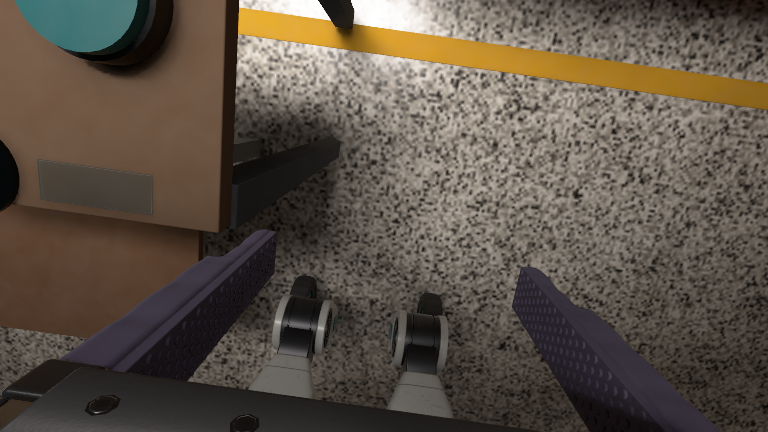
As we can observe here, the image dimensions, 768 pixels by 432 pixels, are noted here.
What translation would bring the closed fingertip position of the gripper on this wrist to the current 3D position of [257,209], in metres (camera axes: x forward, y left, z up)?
(0.270, 0.162, 0.037)

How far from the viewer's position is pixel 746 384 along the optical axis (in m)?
1.333

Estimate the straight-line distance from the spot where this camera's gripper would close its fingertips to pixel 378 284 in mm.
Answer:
1091

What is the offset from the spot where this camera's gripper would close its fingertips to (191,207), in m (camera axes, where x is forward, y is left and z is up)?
(0.171, 0.194, 0.037)

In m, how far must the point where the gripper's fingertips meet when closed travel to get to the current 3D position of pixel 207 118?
0.255

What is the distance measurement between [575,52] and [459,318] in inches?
34.68

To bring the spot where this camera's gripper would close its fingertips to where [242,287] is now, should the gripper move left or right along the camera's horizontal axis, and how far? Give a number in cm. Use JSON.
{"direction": "left", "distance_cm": 6.5}

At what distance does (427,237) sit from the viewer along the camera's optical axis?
1.234 meters

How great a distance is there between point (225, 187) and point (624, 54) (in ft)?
3.837

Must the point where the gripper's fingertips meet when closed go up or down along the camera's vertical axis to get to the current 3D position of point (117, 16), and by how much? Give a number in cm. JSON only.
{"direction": "up", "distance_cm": 18.3}

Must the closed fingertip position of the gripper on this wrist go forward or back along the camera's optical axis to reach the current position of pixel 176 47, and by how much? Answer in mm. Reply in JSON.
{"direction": "forward", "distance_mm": 135}

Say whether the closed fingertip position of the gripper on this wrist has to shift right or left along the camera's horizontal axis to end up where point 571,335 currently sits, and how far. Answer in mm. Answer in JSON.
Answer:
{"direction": "right", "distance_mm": 63}

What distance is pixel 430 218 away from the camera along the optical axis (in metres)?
1.218

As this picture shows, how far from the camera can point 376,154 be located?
1.173 metres

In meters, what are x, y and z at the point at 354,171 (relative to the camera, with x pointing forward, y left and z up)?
(1.188, 0.091, 0.137)

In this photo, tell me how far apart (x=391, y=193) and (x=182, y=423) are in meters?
1.144

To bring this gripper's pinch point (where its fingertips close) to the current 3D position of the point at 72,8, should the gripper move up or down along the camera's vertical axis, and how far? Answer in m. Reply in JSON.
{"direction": "up", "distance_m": 0.189}

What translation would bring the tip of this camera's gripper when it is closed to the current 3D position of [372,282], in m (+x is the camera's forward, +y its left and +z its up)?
(1.071, 0.045, -0.191)

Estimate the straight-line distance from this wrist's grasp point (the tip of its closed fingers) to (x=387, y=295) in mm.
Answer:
1107

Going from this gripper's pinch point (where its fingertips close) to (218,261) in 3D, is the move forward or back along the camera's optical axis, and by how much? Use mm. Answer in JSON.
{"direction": "back", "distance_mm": 52}
